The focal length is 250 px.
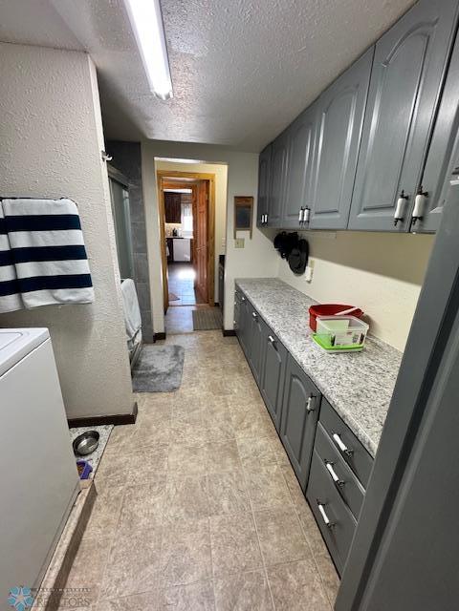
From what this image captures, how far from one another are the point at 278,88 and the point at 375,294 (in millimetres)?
1345

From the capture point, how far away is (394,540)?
614 mm

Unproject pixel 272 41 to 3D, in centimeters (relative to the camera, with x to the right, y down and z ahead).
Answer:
(19, -117, 108)

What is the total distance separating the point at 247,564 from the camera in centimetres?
111

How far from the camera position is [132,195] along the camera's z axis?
2.59 m

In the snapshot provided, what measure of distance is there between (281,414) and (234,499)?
54 centimetres

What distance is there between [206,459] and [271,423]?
1.92 feet

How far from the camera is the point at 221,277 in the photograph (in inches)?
150

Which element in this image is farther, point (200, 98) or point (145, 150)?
point (145, 150)

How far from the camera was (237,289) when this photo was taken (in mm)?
2957

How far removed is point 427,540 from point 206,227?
4.13 m

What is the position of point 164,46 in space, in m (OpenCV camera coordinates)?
(-0.27, -1.07, 1.02)

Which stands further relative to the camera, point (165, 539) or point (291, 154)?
point (291, 154)

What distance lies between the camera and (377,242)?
4.76 ft

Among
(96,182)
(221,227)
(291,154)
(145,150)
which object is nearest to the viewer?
(96,182)

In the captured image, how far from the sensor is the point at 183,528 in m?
1.23

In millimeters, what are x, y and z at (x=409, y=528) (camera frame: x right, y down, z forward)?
(417, 517, 568)

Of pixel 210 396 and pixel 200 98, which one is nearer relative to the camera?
pixel 200 98

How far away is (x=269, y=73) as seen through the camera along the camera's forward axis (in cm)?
130

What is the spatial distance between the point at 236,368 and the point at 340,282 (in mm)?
1406

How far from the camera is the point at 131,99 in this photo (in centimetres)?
163

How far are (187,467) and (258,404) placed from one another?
0.79m

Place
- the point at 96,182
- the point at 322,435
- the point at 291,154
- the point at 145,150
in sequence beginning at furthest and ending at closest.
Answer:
the point at 145,150 > the point at 291,154 > the point at 96,182 > the point at 322,435
